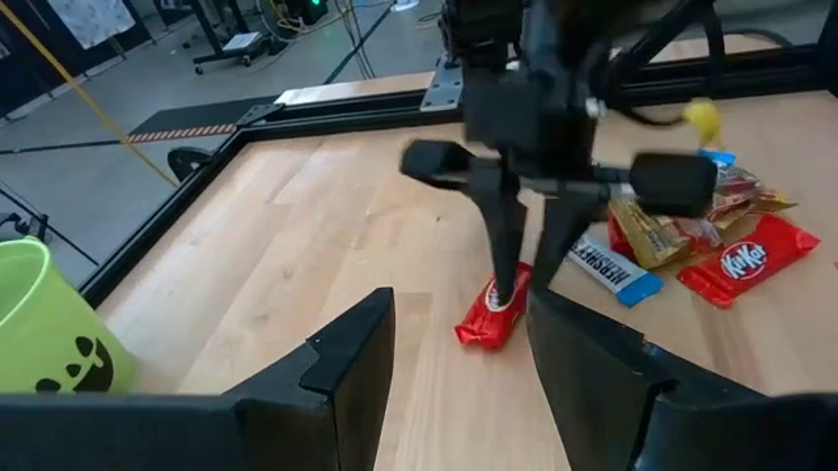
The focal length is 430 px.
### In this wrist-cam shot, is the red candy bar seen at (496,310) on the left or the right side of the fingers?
Right.

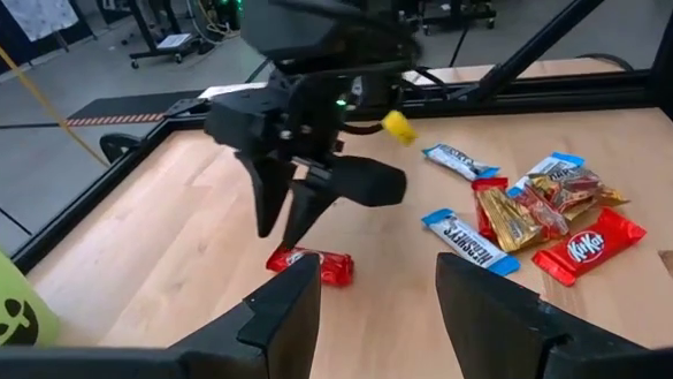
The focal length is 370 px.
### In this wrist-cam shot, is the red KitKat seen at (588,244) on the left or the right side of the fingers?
Right.

